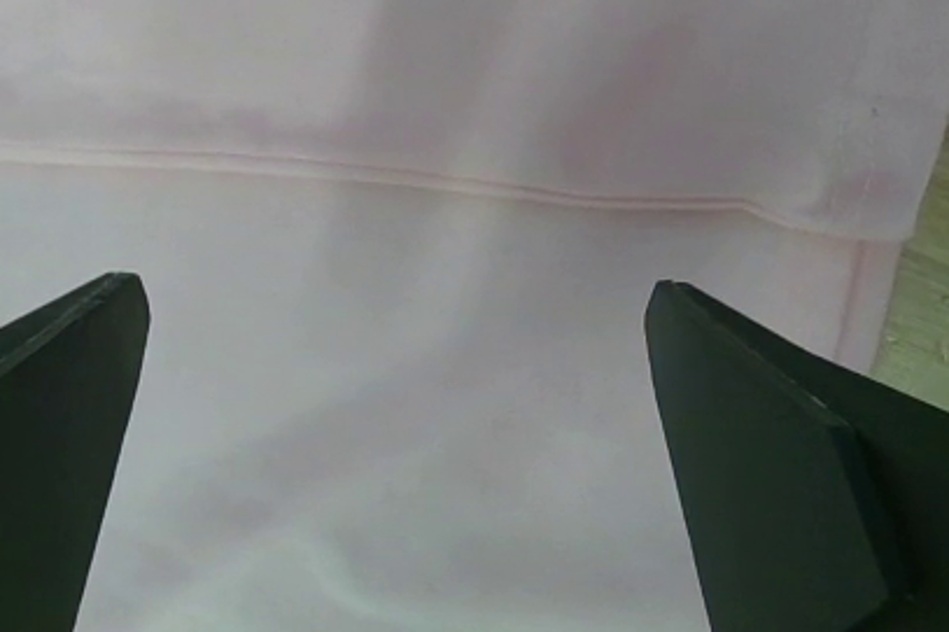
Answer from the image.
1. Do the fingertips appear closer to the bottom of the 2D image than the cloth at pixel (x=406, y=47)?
yes
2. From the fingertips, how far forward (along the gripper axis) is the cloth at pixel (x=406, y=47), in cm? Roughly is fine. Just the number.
9
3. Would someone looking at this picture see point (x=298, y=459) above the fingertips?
no
